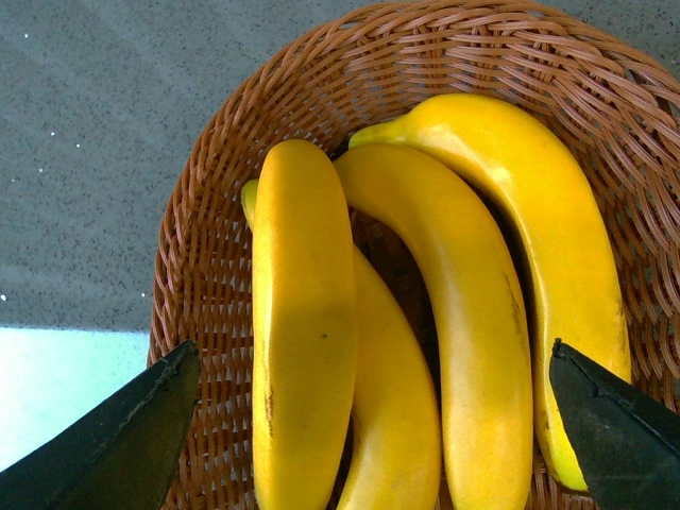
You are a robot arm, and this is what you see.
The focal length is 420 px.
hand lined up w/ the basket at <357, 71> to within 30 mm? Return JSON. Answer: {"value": false}
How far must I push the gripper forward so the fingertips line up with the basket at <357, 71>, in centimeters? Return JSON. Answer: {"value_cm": 15.9}
